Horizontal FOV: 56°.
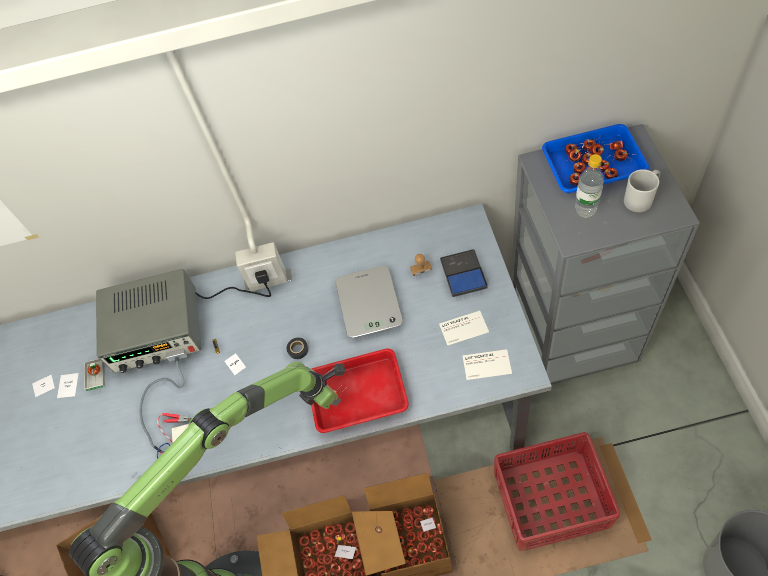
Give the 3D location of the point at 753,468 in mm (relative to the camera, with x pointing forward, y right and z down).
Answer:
(2468, 1266, 618)

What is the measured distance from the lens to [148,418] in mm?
2059

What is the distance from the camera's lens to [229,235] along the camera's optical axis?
2.206m

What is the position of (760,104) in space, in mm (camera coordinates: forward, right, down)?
(2068, 1081, -527)

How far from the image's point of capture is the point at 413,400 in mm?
1993

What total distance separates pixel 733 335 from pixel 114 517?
213.1cm

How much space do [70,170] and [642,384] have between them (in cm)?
205.3

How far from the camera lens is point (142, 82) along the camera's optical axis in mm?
1678

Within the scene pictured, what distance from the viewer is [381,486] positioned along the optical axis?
2.260 metres

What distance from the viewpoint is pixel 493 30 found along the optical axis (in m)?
1.777

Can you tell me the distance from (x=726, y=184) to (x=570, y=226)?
714 mm

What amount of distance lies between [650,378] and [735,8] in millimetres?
1331

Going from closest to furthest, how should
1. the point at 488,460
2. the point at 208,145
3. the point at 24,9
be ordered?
the point at 24,9, the point at 208,145, the point at 488,460

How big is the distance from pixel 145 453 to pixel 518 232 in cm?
137.4

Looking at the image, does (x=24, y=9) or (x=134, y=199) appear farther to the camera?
(x=134, y=199)

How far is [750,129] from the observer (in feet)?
7.050

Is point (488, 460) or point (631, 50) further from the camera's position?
point (488, 460)

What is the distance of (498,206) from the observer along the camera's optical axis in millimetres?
2385

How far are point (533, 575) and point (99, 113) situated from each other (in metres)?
1.912

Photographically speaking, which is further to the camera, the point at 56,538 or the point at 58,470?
the point at 56,538

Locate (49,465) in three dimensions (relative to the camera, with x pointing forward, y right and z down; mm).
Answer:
(2020, -938, 498)

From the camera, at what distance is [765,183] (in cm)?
214.2

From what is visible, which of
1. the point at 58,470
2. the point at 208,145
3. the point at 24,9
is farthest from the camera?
the point at 58,470
